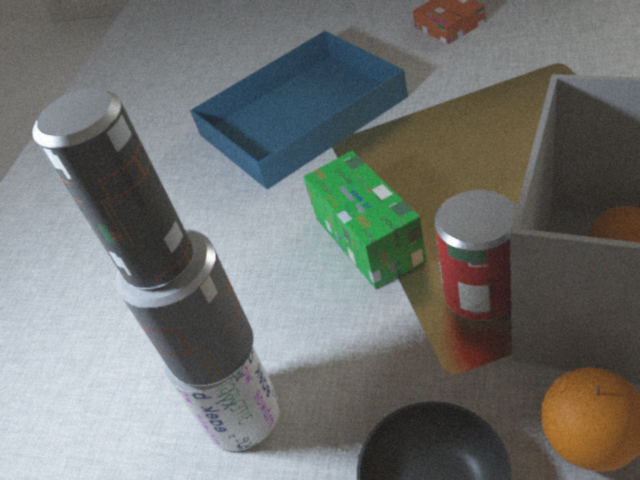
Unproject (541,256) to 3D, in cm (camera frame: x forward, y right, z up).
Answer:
(51.6, 16.5, -1.2)

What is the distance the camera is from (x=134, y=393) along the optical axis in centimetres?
69.4

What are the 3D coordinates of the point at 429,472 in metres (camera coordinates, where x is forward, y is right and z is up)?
(0.571, 0.090, -0.192)

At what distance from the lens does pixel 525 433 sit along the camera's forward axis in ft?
1.908

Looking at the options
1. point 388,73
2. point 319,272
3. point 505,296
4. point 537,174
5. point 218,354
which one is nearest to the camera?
point 218,354

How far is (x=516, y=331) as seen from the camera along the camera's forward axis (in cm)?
59.6

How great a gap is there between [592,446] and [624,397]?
0.143ft

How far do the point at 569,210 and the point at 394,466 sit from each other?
337mm

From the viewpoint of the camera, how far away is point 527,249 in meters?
0.516

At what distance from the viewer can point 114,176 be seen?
405 mm

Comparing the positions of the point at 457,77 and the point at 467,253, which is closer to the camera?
the point at 467,253

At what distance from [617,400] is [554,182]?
0.270 meters

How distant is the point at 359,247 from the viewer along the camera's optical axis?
27.30 inches

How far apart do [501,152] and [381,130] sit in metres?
0.160

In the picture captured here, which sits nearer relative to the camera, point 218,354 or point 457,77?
point 218,354

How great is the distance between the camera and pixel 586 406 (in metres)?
0.512

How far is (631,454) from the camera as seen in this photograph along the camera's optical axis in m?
0.509
